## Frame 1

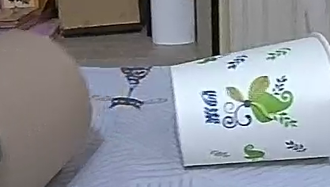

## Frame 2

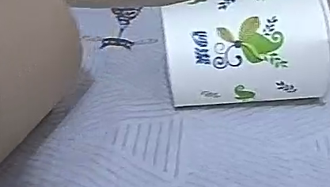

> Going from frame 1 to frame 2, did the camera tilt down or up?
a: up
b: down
b
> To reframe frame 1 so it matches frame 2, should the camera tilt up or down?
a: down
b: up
a
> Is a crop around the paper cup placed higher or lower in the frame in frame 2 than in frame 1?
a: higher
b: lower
a
